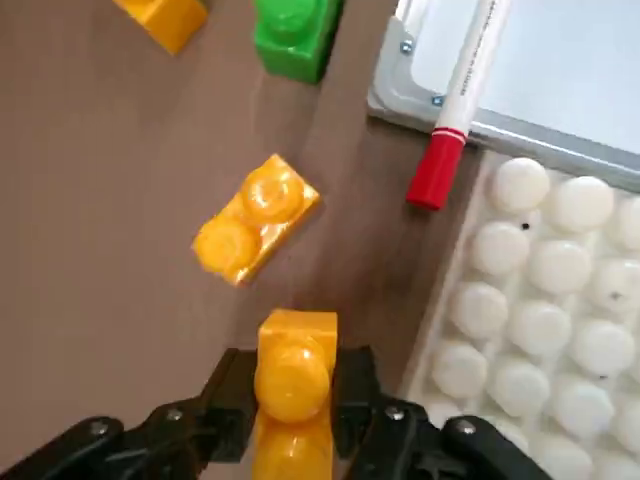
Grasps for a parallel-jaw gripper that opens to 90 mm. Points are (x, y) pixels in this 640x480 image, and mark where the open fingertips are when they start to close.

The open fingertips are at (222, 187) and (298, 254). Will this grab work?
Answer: Yes

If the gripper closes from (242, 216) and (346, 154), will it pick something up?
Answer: No

